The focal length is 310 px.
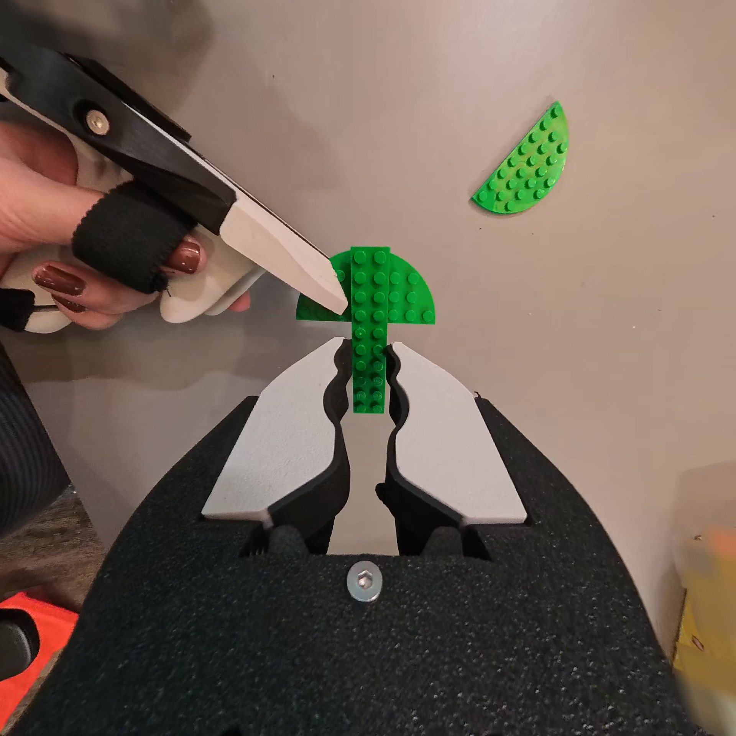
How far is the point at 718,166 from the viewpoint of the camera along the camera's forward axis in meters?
0.187

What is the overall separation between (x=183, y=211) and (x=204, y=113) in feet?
0.314

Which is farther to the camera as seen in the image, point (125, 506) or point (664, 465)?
point (664, 465)

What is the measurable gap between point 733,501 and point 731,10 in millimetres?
348

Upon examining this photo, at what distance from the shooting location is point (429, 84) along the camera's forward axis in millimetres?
162

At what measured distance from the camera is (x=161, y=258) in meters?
0.103

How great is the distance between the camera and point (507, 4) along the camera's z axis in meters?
0.155

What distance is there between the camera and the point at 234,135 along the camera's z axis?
0.529ft

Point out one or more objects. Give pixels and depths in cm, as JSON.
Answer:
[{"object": "green half-round plate", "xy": [410, 294], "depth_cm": 14.1}, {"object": "long green two-stud-wide plate", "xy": [369, 318], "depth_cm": 14.0}, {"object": "grey table", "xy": [557, 358], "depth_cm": 21.5}]

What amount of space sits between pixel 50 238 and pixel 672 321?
0.335 m

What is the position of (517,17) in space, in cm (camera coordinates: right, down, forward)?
(7.6, -17.8, 15.7)

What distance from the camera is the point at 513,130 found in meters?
0.172

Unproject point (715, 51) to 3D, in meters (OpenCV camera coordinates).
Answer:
(0.190, -0.173, 0.169)

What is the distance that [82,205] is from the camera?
97 millimetres

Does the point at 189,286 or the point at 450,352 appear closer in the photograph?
the point at 189,286

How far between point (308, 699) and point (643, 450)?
30.8 cm

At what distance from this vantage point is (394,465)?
0.240ft

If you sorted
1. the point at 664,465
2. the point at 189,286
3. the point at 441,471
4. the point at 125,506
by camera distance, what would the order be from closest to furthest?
the point at 441,471
the point at 189,286
the point at 125,506
the point at 664,465
